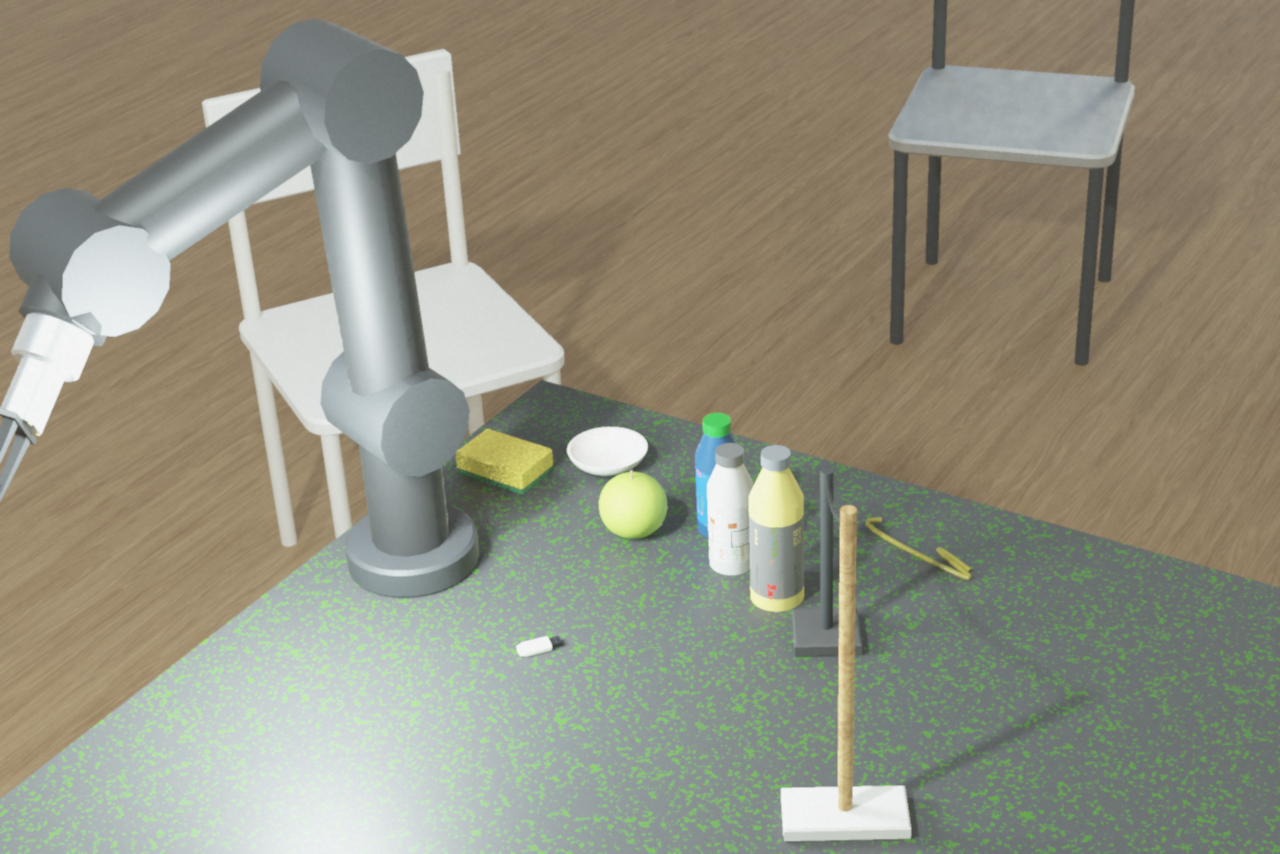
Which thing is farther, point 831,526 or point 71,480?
point 71,480

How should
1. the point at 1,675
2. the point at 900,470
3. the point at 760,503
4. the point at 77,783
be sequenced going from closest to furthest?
the point at 77,783 → the point at 760,503 → the point at 1,675 → the point at 900,470

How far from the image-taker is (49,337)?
185.1 centimetres

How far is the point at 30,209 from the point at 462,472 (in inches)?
24.82

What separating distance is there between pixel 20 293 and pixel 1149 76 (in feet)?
9.723

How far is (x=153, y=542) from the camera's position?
3.632 m

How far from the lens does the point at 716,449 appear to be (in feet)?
6.875

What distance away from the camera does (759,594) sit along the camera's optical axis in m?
2.084

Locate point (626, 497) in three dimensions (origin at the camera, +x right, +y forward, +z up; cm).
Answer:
(-1.5, 217.3, -7.7)

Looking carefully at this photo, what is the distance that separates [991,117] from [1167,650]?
7.077 feet

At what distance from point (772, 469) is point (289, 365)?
1.410 metres

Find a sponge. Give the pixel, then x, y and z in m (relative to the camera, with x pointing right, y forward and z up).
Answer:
(504,461), at (-0.157, 2.308, -0.040)

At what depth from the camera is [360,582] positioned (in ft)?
7.050

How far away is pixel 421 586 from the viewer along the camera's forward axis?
6.976 feet

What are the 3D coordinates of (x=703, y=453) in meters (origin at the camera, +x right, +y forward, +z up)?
(0.069, 2.160, -0.029)

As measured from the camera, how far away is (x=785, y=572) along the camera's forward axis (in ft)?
6.761

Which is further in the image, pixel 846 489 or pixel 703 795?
pixel 846 489

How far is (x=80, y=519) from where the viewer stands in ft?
12.169
